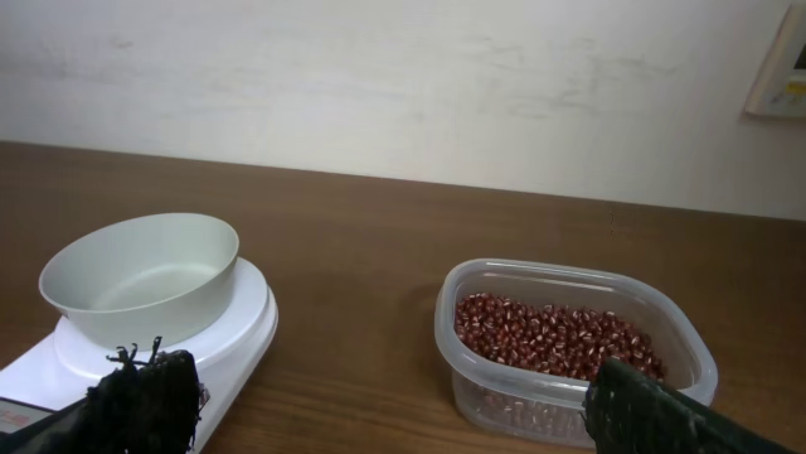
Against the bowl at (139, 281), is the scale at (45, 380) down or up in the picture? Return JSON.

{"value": "down"}

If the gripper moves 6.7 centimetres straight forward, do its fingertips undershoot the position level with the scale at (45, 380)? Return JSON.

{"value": true}

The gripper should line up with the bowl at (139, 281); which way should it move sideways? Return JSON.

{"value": "left"}

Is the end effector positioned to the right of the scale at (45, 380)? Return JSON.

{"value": true}

